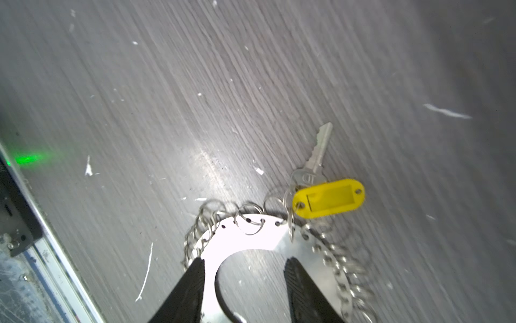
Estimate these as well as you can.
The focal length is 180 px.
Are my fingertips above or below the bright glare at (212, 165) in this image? below
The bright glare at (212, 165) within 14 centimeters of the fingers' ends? yes
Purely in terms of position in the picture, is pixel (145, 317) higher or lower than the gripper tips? lower
